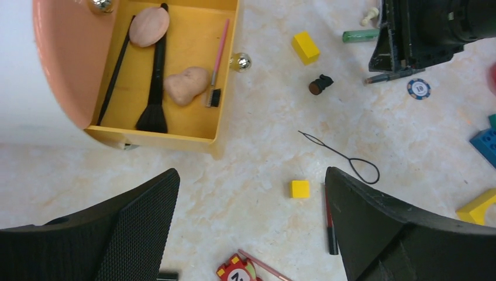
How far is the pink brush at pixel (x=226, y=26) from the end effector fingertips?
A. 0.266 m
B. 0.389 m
A
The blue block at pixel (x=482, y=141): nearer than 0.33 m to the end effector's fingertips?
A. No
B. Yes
A
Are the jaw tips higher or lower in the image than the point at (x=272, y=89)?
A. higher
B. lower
B
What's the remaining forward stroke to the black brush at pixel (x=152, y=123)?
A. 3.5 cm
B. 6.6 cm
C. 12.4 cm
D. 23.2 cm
C
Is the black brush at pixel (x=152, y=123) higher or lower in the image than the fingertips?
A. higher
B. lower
A
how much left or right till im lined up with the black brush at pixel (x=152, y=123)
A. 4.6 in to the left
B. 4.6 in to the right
A
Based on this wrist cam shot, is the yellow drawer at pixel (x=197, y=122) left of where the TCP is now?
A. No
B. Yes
B
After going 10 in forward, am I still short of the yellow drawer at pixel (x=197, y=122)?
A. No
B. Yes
A
